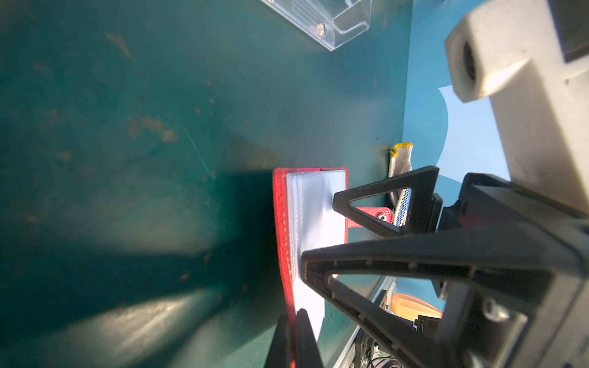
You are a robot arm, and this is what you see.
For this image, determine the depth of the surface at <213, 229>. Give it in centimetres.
9.3cm
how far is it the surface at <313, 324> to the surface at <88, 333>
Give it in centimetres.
10.8cm
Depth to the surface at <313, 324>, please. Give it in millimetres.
129mm
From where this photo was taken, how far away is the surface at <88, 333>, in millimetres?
61mm
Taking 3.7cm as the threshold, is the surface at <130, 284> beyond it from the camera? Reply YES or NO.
YES
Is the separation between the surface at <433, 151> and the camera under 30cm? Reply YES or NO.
NO
